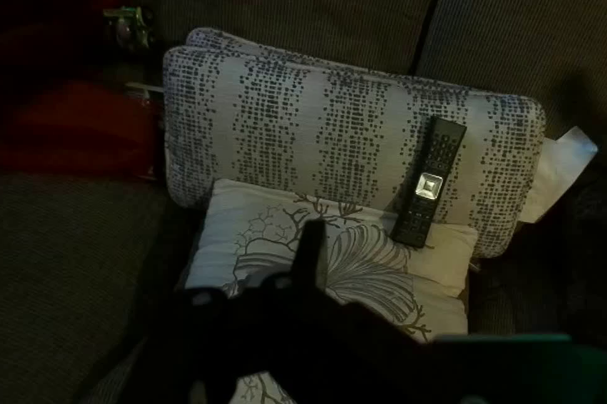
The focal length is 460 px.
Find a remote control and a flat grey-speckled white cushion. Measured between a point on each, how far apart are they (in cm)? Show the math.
Remote control: pixel (422, 204), depth ~ 65.2 cm
Flat grey-speckled white cushion: pixel (281, 124), depth ~ 64.2 cm
Offset across the image ~ 22.9 cm
Depth offset = 65.2 - 64.2 = 1.0 cm
Total distance = sqrt(offset across the image**2 + depth offset**2) = sqrt(22.9**2 + 1.0**2) = 22.9 cm
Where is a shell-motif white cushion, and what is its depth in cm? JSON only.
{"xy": [363, 260], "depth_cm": 66.1}
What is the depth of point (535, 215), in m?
0.845
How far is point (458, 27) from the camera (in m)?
0.706
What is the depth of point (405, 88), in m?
0.675
